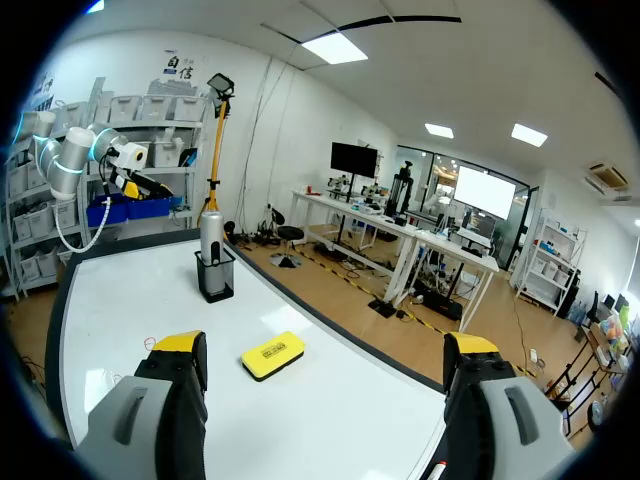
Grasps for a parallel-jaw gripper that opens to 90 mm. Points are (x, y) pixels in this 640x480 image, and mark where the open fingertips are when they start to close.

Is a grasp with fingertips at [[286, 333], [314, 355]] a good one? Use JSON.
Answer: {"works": false, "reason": "off_balance"}

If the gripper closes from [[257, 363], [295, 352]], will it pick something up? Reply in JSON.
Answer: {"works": false, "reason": "too_narrow"}

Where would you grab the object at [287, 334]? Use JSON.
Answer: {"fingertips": [[273, 336], [304, 366]]}

